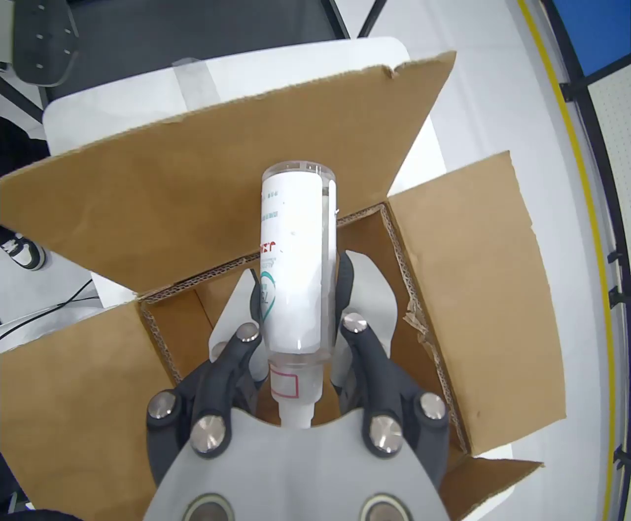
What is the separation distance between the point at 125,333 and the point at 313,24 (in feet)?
2.927

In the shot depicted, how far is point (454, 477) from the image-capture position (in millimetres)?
232

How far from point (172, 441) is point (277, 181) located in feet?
0.311

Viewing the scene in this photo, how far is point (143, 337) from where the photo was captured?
0.562ft

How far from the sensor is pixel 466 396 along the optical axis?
245 mm

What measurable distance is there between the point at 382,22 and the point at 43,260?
1.743 m

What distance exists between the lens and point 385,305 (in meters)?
0.093

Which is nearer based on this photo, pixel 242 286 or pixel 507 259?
pixel 242 286

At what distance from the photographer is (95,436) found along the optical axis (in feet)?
0.491

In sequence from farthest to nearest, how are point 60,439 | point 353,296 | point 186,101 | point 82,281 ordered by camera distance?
point 82,281
point 186,101
point 60,439
point 353,296

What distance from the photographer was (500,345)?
0.791ft

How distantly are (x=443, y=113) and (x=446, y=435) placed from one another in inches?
59.97

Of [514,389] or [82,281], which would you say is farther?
[82,281]

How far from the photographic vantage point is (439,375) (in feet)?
0.850

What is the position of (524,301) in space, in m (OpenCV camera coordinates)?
(0.225, 0.043, 0.236)

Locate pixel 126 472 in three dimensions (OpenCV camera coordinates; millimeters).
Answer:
(-127, 147, 155)

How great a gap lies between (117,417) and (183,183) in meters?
0.165

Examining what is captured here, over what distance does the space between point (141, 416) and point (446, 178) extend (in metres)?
0.323

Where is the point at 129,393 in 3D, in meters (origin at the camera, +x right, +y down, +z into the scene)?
(-0.126, 0.094, 0.163)

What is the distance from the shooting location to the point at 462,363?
24.2cm

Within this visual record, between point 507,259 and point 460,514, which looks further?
point 507,259

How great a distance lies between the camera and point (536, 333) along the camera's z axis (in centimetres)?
23.9

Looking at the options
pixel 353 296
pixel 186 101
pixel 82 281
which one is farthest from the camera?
pixel 82 281
